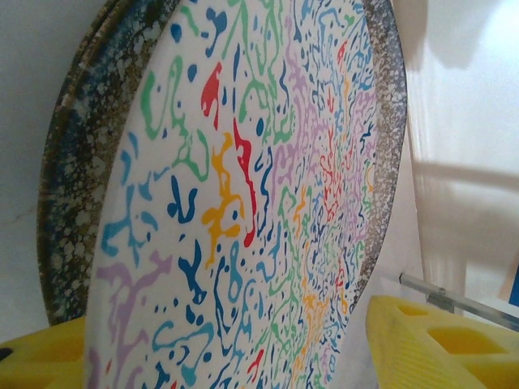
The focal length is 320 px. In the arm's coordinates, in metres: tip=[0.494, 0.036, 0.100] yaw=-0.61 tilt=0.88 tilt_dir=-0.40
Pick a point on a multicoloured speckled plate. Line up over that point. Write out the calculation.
Multicoloured speckled plate: at (114, 52)
Going straight down, the gripper lands at: (133, 242)
Gap right in the picture ≈ -0.011 m
Gap up in the picture ≈ 0.074 m
Picture right, in the arm's axes = (cos(yaw), sin(yaw)) = (cos(-0.61), sin(-0.61)) = (0.820, -0.573)
Picture up, in the arm's axes = (-sin(yaw), cos(yaw)) = (0.573, 0.820)
Move = gap right * picture right + gap up * picture up = -0.011 * (0.820, -0.573) + 0.074 * (0.573, 0.820) = (0.033, 0.067) m
Target = tip + move = (0.494, 0.036) + (0.033, 0.067) = (0.527, 0.103) m
Distance to move = sqrt(0.033^2 + 0.067^2) = 0.075 m
Lined up already (within 0.02 m)? 0.075 >= 0.02, so no
